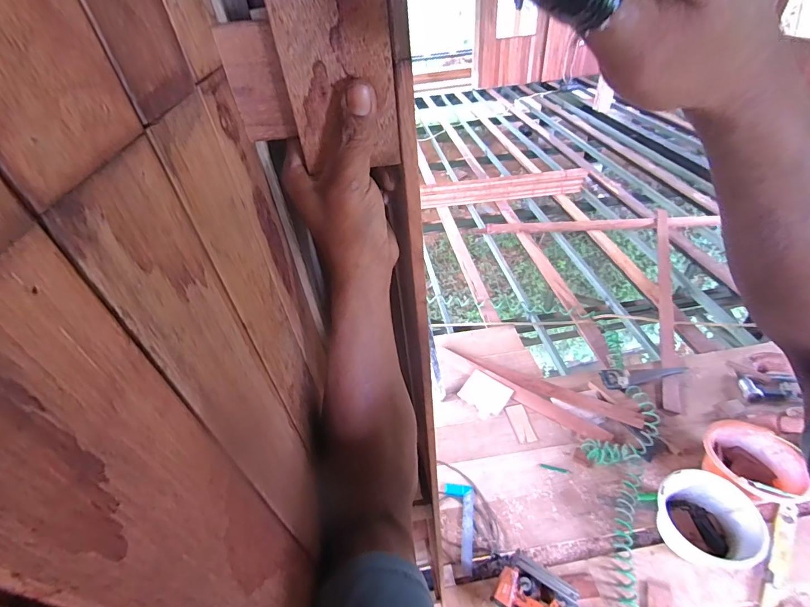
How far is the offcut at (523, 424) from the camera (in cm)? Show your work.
Edges: (512, 405), (529, 443)
Real span ~ 18.7 cm
Span in pixels = sqrt((529 - 512)**2 + (443 - 405)**2) = 42 px
Focal length ~ 380 px
Depth = focal length * real span / span in pixels = 380 * 18.7 / 42 = 169.2 cm
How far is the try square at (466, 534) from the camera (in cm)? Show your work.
Edges: (447, 482), (471, 574)
Real span ~ 34.8 cm
Span in pixels = sqrt((471 - 447)**2 + (574 - 482)**2) = 95 px
Depth = focal length * real span / span in pixels = 380 * 34.8 / 95 = 139.2 cm
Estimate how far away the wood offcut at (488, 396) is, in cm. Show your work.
Edges: (466, 380), (504, 408)
Real span ~ 22.8 cm
Span in pixels = sqrt((504 - 466)**2 + (408 - 380)**2) = 47 px
Depth = focal length * real span / span in pixels = 380 * 22.8 / 47 = 184.3 cm
